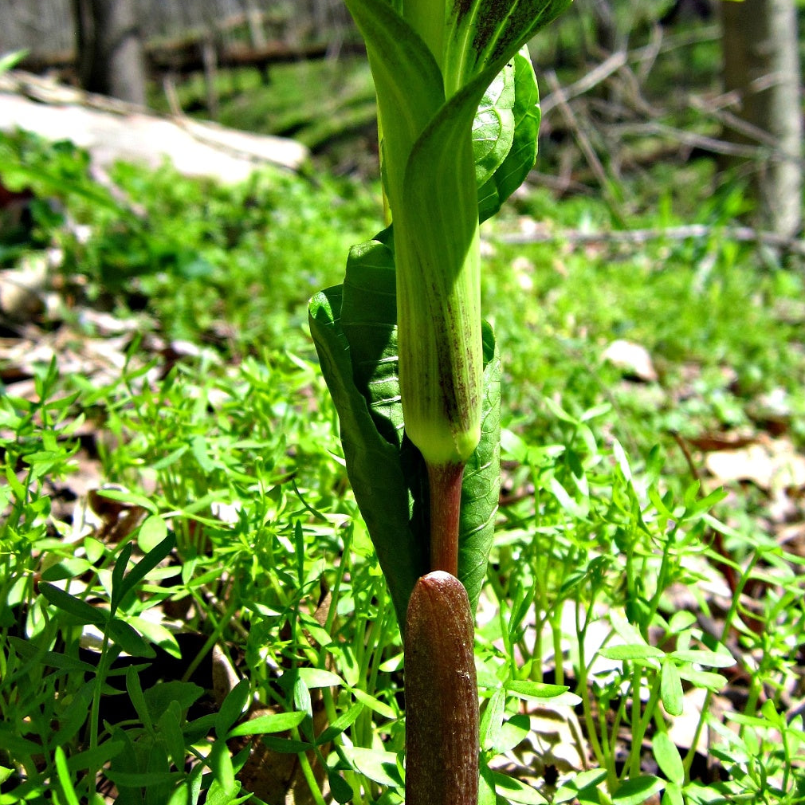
The distance separating the brown plant stem at column 445, row 515 and the green spathe at column 452, row 52 is roughly 3.0 inches.
The real width of the green plant leaf at column 382, row 425 is roughly 1.1 inches.
A grasp on the brown plant stem at column 445, row 515 requires a jaw opening of about 0.2 inches.
From where the picture was taken, the green spathe at column 452, row 52 is about 7.8 inches away.
